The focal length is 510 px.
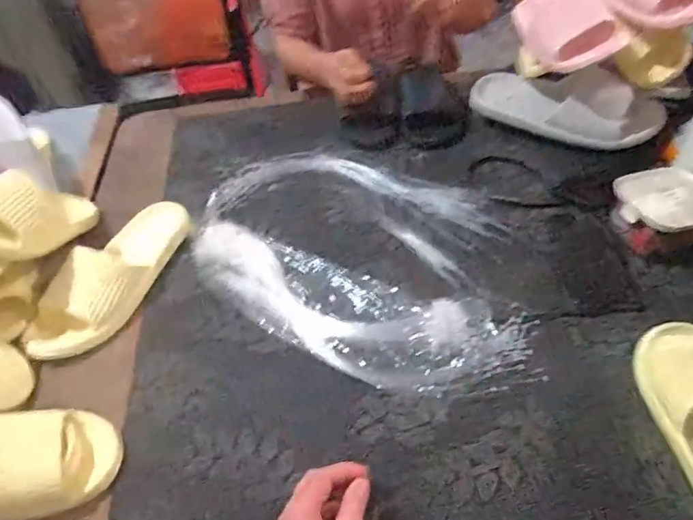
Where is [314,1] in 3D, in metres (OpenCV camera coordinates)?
(-0.066, -0.534, 1.064)

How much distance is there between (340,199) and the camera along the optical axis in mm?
782

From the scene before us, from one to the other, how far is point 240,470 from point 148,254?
1.047 ft

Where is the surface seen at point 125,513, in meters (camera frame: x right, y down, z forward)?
(-0.210, 0.240, 0.488)

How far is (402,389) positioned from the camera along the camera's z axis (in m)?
0.555

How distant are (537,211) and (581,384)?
0.904ft

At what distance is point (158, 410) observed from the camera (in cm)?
56.4

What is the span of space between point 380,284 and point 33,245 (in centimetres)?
42.2

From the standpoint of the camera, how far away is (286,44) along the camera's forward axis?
0.935 meters

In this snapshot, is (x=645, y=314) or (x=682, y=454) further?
(x=645, y=314)

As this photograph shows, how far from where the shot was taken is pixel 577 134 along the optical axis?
2.658 ft

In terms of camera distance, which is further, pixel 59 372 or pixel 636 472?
pixel 59 372

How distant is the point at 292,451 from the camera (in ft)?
1.712

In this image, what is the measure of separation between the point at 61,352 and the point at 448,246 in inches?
20.00

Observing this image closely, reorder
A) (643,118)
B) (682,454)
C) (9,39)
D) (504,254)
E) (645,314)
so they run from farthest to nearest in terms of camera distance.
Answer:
(9,39) → (643,118) → (504,254) → (645,314) → (682,454)

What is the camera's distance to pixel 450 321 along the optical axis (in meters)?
0.594

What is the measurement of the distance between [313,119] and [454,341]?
1.630ft

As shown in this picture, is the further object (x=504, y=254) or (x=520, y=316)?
(x=504, y=254)

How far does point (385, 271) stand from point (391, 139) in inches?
11.86

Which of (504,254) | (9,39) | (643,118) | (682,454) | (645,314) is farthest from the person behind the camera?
(9,39)

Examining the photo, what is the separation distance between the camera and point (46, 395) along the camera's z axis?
22.63 inches

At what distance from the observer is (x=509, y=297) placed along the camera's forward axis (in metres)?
0.645

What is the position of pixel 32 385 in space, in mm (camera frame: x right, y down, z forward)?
(-362, 144, 592)
